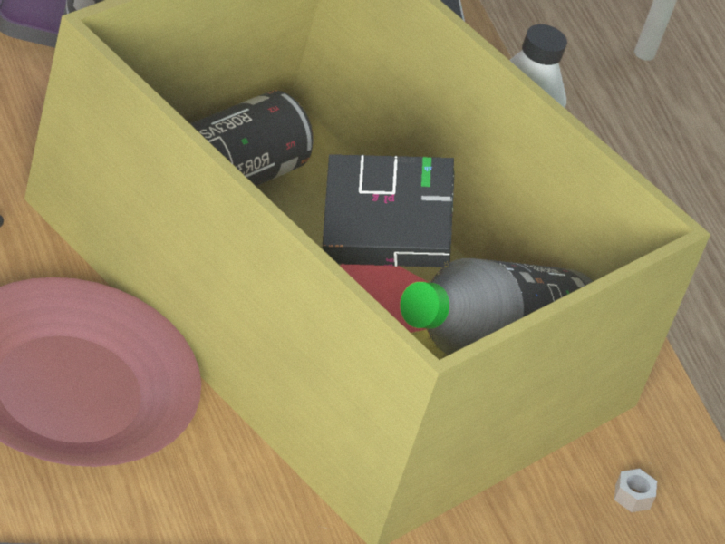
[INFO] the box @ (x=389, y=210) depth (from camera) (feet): 6
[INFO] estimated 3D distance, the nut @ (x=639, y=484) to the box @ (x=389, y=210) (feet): 1
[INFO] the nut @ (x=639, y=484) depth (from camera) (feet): 6
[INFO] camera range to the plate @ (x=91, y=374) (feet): 6
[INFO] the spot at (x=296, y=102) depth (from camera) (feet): 7
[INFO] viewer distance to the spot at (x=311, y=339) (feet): 6
